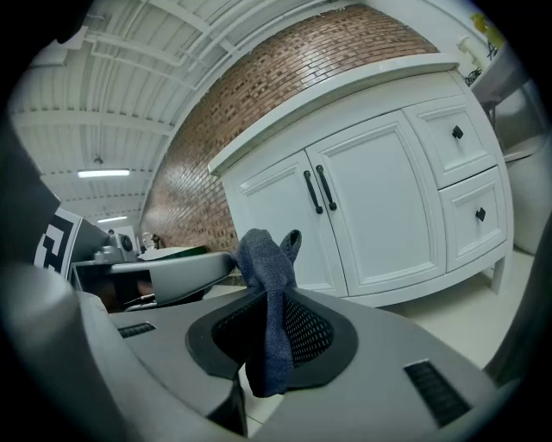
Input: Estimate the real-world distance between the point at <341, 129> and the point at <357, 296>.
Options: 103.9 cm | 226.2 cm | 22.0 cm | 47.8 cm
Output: 47.8 cm
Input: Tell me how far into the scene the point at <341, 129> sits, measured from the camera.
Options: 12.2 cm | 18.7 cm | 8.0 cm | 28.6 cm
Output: 28.6 cm
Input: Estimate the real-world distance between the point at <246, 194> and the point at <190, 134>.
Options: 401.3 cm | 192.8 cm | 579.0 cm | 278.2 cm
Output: 192.8 cm
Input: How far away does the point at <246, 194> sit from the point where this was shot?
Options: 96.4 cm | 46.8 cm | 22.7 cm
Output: 46.8 cm
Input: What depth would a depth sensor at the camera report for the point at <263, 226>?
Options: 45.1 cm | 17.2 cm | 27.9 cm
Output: 45.1 cm
